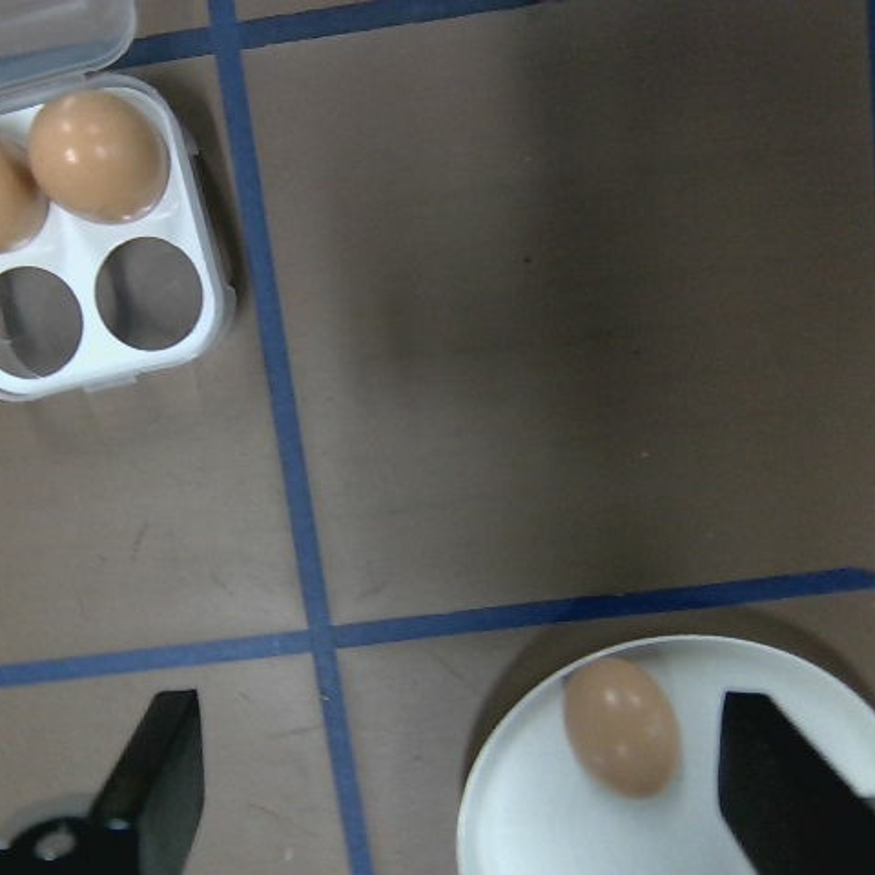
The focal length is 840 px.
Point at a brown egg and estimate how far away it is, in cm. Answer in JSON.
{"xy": [97, 150], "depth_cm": 26.6}
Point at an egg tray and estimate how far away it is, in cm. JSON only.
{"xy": [72, 247], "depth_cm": 29.9}
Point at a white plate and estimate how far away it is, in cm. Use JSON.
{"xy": [535, 815], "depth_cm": 34.7}
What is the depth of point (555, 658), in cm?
34.5
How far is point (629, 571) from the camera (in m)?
0.338
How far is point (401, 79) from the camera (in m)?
0.315
